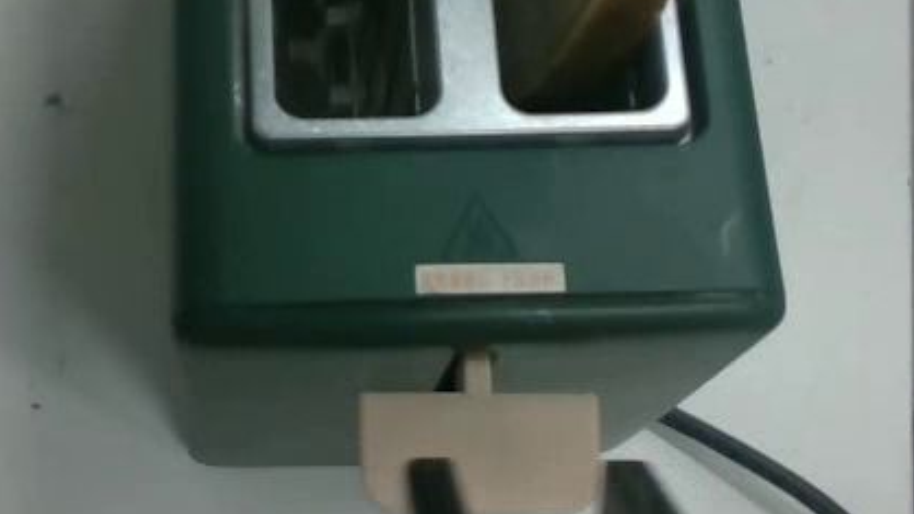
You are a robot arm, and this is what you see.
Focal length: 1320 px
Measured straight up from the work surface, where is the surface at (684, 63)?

It's 15.4 cm up.

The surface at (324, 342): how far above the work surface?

It's 15.2 cm up.

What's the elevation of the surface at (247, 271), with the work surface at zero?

Its height is 15.6 cm.

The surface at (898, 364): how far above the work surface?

Its height is 0.0 cm.

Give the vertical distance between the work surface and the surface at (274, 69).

It's 15.7 cm up.

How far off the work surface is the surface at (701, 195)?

It's 15.7 cm up.

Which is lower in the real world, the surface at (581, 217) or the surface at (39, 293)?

It's the surface at (39, 293).

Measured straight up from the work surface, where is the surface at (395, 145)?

Its height is 15.8 cm.

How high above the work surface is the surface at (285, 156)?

It's 15.8 cm up.

